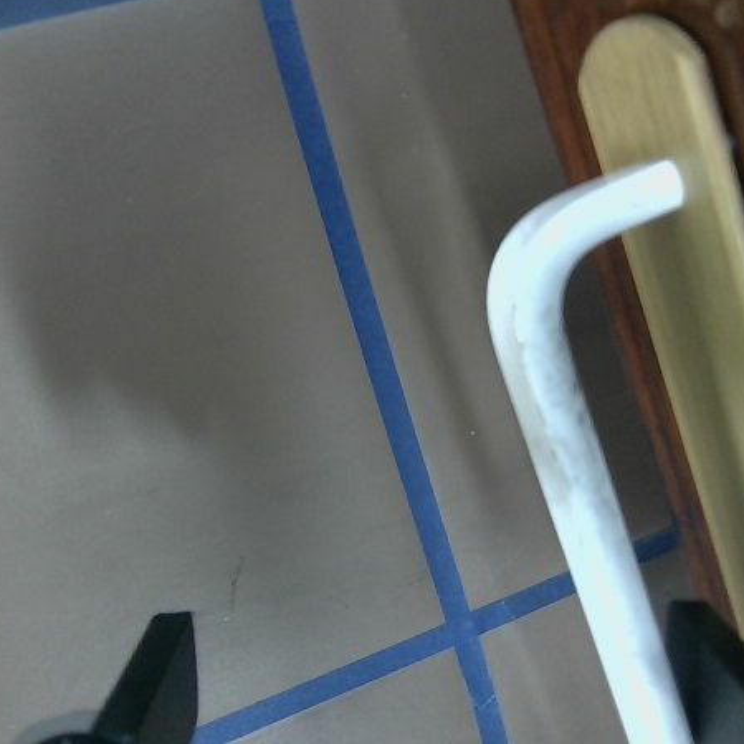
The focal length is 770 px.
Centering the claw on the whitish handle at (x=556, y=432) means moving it 0.017 m right and 0.050 m up.
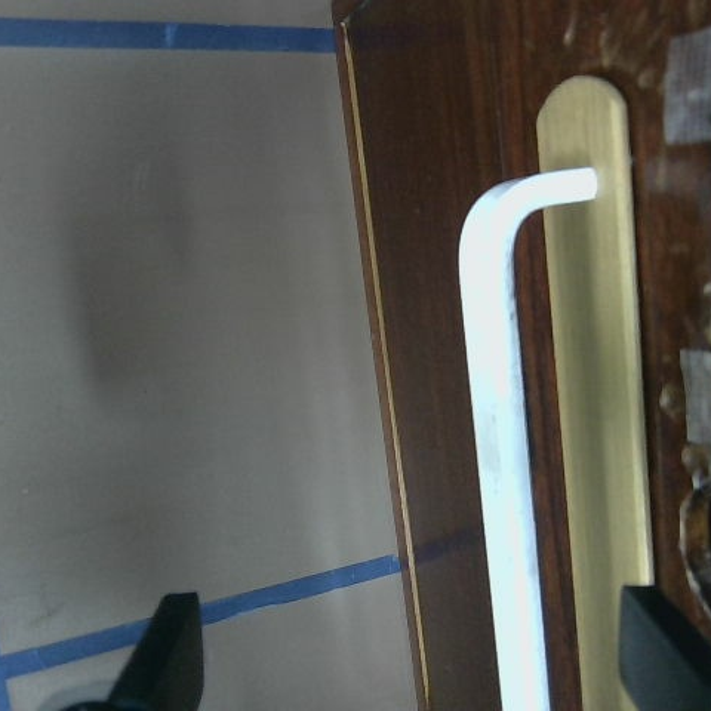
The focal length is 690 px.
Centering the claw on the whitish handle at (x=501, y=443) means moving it 0.022 m right and 0.037 m up.
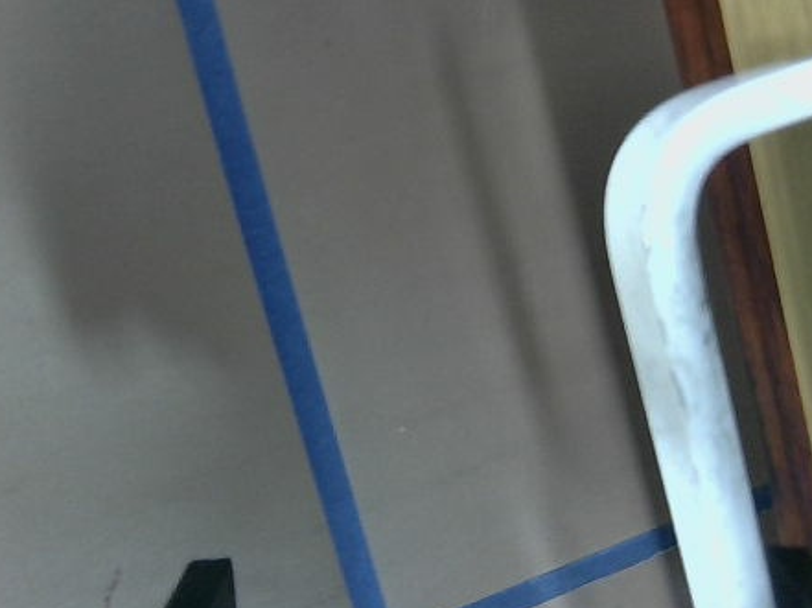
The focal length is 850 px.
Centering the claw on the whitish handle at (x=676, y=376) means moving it 0.027 m right and 0.043 m up.
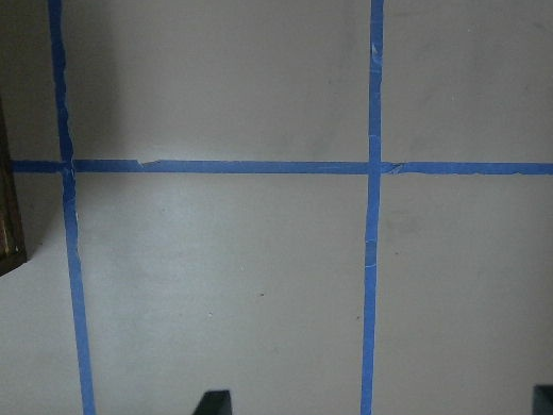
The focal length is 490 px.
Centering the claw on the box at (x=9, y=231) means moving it 0.278 m left and 0.023 m up.
